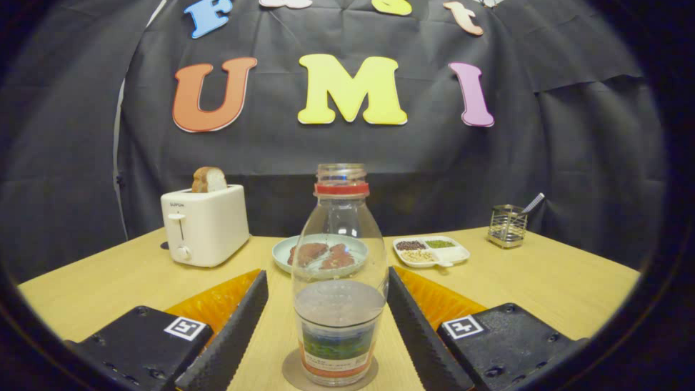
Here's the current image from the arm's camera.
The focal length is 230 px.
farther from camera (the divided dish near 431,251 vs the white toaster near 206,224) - The divided dish.
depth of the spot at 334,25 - 25.4 inches.
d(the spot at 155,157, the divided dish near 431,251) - 35.0 inches.
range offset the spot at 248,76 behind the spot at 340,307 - 20.1 inches.
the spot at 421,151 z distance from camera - 28.0 inches.
